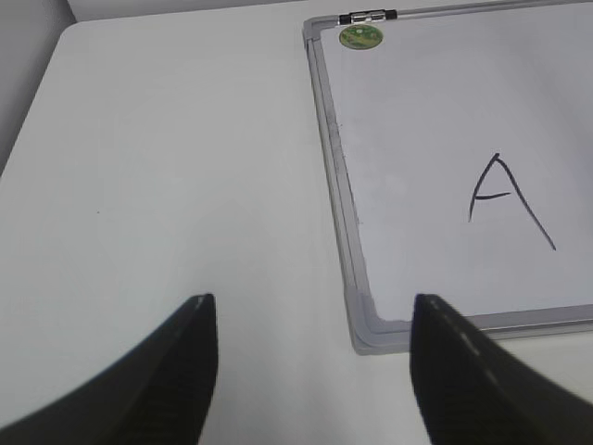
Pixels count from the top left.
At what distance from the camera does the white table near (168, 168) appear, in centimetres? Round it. Approx. 47 cm.
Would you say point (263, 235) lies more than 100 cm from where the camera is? No.
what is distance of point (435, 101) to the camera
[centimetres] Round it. Approx. 50 cm.
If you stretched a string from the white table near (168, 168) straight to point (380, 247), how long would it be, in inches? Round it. Approx. 9 in.
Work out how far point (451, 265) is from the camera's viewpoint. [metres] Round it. Approx. 0.37 m.
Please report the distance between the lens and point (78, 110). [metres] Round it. Approx. 0.54 m.
